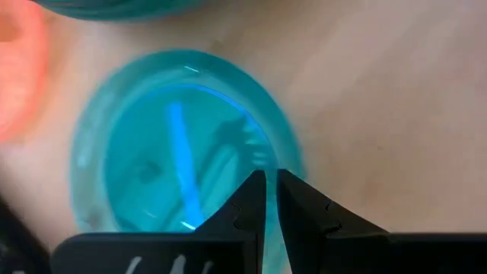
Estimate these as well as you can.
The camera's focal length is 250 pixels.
Q: In the camera view, which horizontal direction from the gripper is the small orange-rimmed plate located at 23,30 in?
A: left
Q: Quick one: in the image, is the small orange-rimmed plate located at 23,30 right of the teal plate located at 183,125 or left of it?
A: left
Q: Which way in the image, up or down, should the robot move the teal plate located at 183,125 to put it at the small orange-rimmed plate located at 23,30?
A: up
